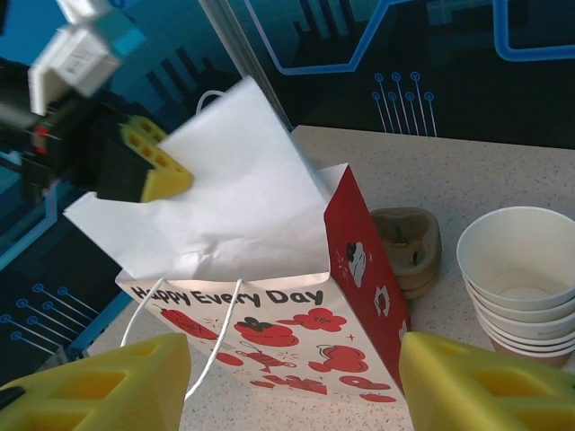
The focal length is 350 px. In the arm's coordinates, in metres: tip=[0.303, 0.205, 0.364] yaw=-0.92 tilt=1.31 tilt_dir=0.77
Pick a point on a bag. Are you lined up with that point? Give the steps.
Bag: pixel (296, 346)
Where the gripper would land if lowered vertically: below the picture
Error right in the picture: about -0.082 m
Error up in the picture: about 0.109 m
Picture right, in the arm's axes = (cos(yaw), sin(yaw)) = (cos(-0.92), sin(-0.92)) = (0.606, -0.796)
Picture up, in the arm's axes = (-sin(yaw), cos(yaw)) = (0.796, 0.606)
Move = error right * picture right + error up * picture up = -0.082 * (0.606, -0.796) + 0.109 * (0.796, 0.606) = (0.037, 0.131) m
Target = tip + move = (0.303, 0.205) + (0.037, 0.131) = (0.340, 0.336) m
Length of the move = sqrt(0.037^2 + 0.131^2) = 0.136 m
Lined up (within 0.02 m)? 0.136 >= 0.02, so no
